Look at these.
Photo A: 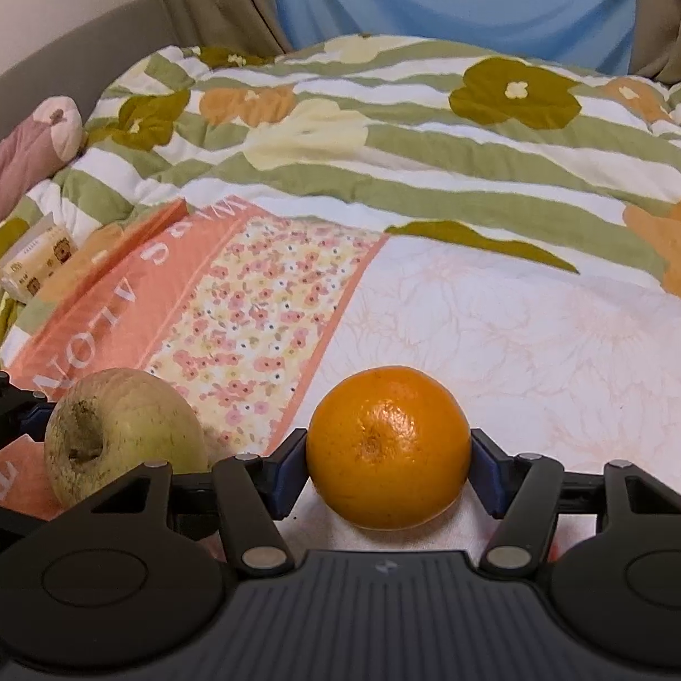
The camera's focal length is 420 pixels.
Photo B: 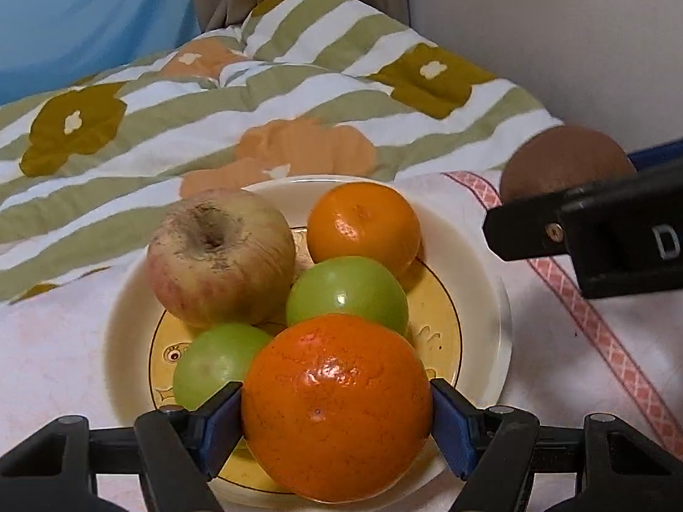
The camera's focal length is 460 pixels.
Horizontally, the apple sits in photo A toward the left.
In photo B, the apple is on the left.
